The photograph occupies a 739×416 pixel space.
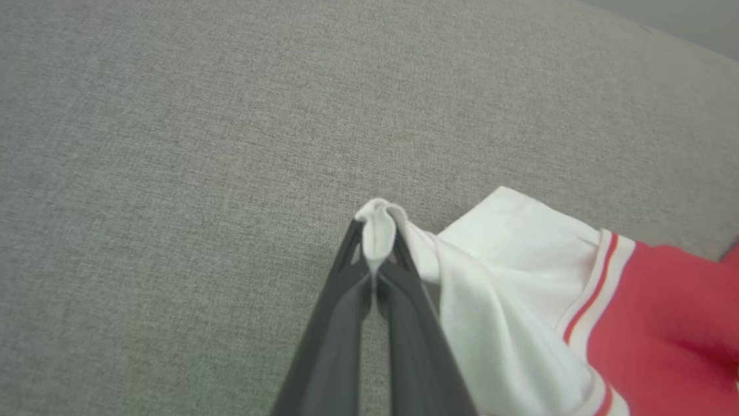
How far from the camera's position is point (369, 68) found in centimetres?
19.9

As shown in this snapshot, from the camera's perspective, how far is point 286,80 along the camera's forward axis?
0.602 feet

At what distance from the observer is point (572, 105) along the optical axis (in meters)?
0.220

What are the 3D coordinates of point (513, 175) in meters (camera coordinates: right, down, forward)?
(0.082, -0.019, 0.183)

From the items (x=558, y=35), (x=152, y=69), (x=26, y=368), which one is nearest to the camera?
(x=26, y=368)

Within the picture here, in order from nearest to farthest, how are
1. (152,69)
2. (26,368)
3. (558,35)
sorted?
1. (26,368)
2. (152,69)
3. (558,35)

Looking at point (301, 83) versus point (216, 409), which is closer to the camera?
point (216, 409)

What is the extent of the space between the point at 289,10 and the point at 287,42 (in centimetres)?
3.3

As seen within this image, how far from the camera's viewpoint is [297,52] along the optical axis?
19.5cm

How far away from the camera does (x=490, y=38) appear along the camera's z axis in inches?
9.44

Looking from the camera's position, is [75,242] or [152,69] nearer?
[75,242]

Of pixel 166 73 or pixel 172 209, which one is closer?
pixel 172 209

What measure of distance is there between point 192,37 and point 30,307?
0.161m

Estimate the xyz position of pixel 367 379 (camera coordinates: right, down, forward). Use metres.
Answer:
(-0.001, 0.070, 0.132)

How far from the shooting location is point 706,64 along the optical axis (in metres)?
0.317

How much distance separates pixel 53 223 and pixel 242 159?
8.4 centimetres

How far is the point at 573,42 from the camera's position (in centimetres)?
26.3

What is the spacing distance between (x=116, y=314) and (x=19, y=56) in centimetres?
16.3

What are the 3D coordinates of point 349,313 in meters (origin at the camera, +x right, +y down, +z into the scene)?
(-0.004, 0.022, 0.069)

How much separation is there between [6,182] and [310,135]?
0.460ft

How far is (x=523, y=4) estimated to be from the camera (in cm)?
28.2

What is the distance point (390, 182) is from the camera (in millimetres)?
167

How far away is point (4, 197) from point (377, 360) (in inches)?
7.02
